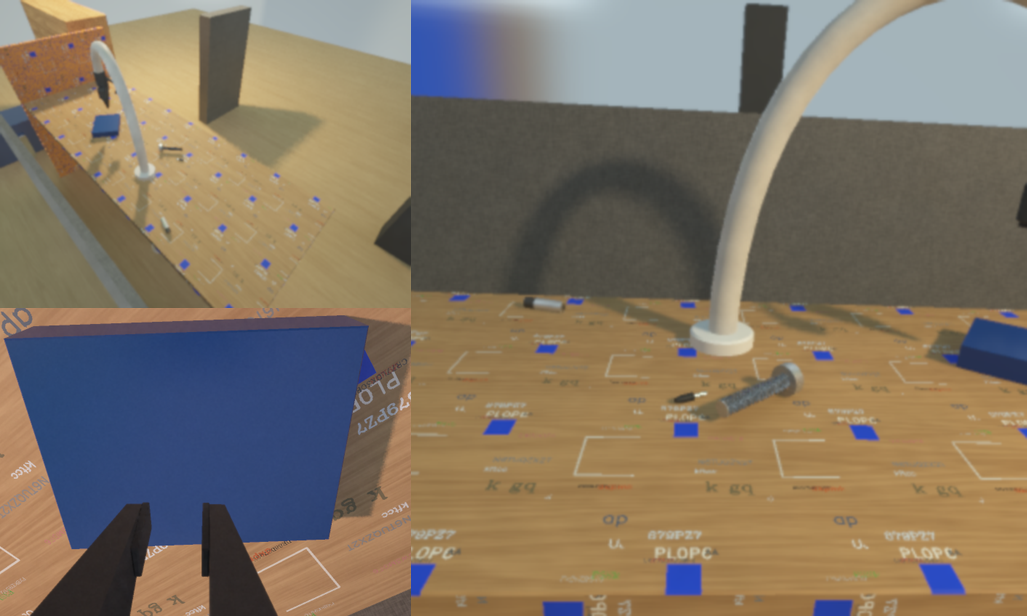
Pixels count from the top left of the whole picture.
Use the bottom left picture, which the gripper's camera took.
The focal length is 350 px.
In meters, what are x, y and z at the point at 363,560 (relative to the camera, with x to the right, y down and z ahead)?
(0.128, 0.080, 0.280)

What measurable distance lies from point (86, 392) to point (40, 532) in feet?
0.47

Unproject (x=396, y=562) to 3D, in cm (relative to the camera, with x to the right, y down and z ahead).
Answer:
(15.6, 8.2, 28.1)

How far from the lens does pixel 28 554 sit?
0.898 ft

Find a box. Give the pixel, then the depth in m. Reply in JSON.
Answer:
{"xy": [194, 421], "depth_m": 0.179}

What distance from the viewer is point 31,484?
239mm

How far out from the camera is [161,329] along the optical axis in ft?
0.54

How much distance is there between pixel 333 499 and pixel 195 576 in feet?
0.45

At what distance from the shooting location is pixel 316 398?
0.566 ft

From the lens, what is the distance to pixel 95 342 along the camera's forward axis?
6.23 inches

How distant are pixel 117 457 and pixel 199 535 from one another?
7.2 centimetres

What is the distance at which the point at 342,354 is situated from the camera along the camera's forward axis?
0.16 m

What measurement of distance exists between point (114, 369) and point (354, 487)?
17.9cm

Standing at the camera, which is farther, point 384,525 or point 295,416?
point 384,525

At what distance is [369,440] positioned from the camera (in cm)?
22.3

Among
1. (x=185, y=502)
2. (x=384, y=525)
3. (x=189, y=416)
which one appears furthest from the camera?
(x=384, y=525)

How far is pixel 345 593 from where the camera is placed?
301 mm

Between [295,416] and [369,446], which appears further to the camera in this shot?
[369,446]
